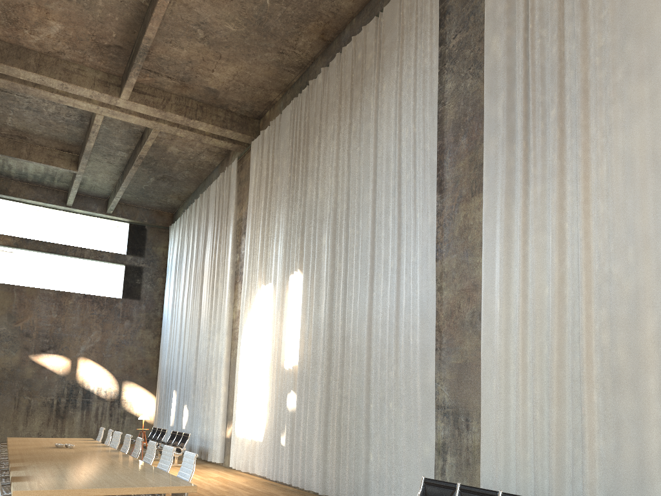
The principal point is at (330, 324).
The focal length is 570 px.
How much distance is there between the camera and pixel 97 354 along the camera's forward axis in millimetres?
21687

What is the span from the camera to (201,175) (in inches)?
765

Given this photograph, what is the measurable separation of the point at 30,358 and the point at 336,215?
15.1 m

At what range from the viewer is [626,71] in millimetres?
5719

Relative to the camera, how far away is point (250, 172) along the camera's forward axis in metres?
15.2

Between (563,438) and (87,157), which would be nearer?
(563,438)

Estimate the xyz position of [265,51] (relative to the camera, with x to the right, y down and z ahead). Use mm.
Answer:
(-1436, -6051, 12561)

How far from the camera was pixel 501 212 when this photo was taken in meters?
6.97

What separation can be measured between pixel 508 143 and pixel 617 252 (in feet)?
7.31

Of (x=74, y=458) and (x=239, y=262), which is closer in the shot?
(x=74, y=458)

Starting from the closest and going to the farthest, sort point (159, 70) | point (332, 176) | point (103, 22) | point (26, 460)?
point (26, 460), point (332, 176), point (103, 22), point (159, 70)

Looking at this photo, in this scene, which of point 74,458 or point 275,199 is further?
point 275,199

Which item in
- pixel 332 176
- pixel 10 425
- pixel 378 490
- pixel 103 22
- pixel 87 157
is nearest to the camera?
pixel 378 490

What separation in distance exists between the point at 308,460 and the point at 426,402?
3483mm

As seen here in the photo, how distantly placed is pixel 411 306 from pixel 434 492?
2.95 m

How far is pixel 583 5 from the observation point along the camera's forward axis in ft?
20.5

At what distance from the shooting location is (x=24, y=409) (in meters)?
20.3

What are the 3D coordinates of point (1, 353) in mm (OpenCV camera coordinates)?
(-11658, 1022, 20108)

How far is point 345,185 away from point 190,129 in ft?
22.0

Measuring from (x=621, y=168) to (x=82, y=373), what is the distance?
2019 centimetres

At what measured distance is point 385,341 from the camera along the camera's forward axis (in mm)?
8876

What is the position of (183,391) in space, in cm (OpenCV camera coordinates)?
(-484, 219, 1860)

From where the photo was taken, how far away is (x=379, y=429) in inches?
344
